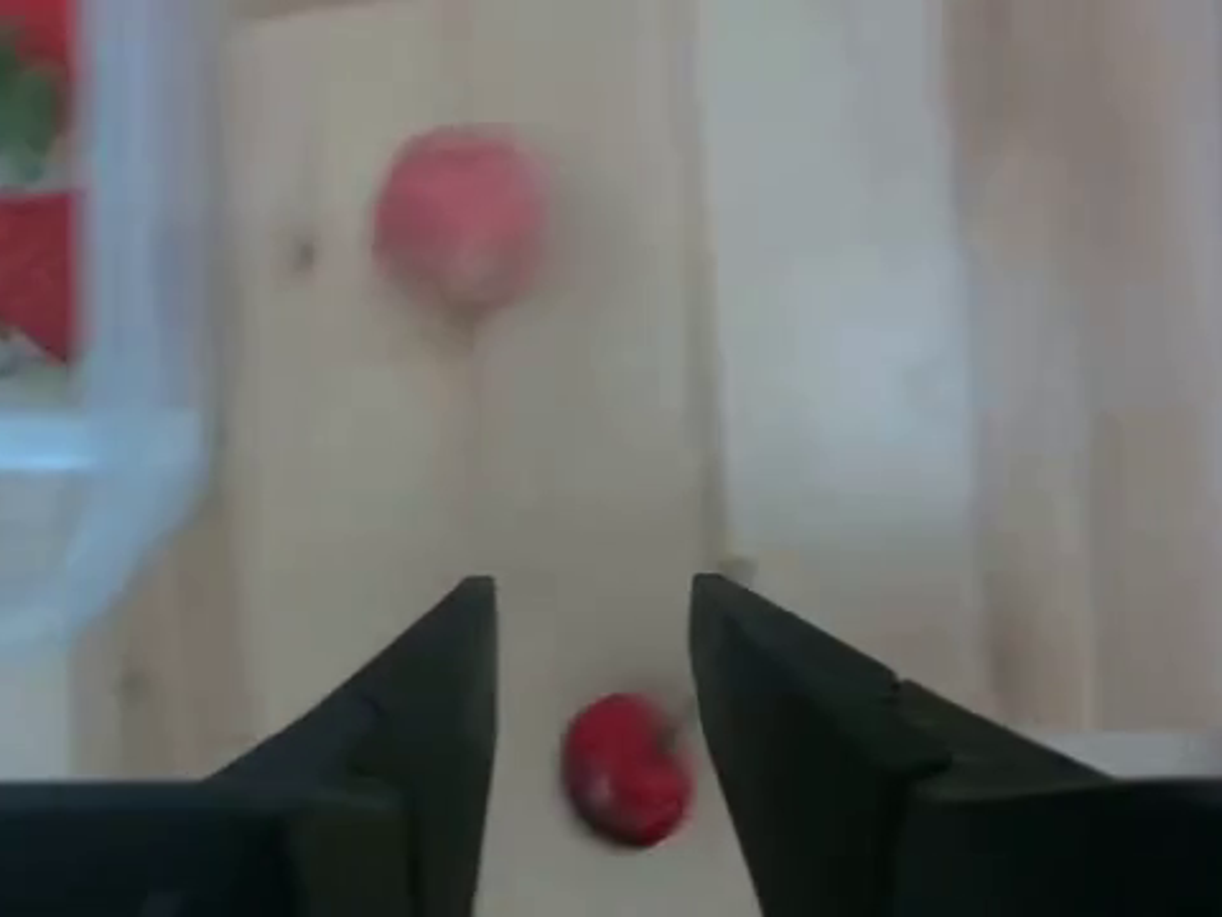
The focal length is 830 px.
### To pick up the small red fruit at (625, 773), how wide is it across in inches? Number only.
0.8

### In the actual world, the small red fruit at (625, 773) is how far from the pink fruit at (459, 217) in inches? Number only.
3.8

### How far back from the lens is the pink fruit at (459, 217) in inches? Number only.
5.4

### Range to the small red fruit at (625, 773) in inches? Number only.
5.4

